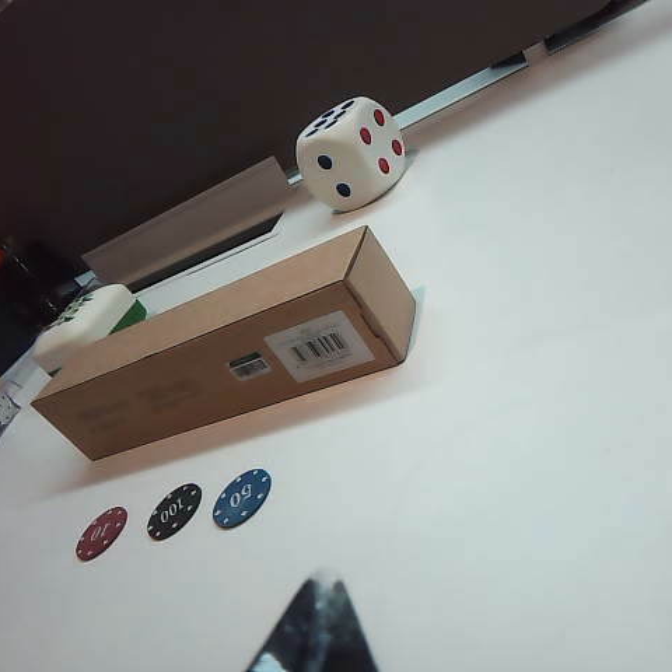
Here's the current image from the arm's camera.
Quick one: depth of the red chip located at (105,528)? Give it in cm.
approximately 41.6 cm

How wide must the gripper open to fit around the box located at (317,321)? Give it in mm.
approximately 88 mm

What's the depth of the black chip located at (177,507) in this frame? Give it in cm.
approximately 39.2 cm

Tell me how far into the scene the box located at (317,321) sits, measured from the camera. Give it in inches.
approximately 14.8 in

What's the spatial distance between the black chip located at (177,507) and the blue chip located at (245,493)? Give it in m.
approximately 0.058 m

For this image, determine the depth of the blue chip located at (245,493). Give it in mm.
approximately 363 mm

